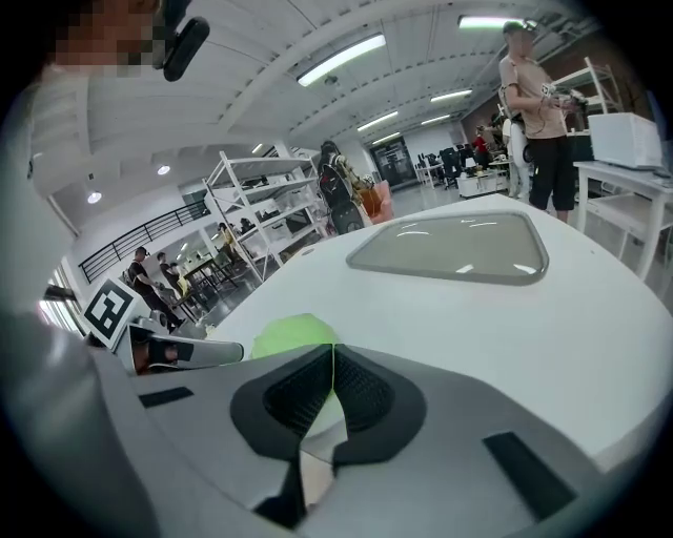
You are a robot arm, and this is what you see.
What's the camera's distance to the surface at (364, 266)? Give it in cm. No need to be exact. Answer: 31 centimetres, roughly.
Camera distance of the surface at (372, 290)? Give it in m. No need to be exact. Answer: It's roughly 0.25 metres from the lens.
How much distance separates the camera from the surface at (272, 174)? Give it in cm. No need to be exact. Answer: 272 centimetres, roughly.
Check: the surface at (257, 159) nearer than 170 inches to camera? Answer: yes
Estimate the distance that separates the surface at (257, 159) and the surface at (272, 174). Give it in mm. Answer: Roughly 987 millimetres.
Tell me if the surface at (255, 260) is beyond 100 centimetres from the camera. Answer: yes
